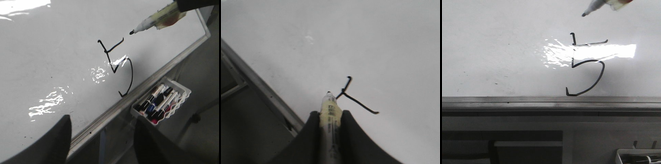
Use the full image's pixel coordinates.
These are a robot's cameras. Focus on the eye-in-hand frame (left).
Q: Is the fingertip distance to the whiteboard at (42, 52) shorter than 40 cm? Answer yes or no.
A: Yes
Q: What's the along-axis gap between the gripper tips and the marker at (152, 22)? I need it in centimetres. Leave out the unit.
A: 17.7
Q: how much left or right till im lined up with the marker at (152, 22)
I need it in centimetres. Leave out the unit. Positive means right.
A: 7.5
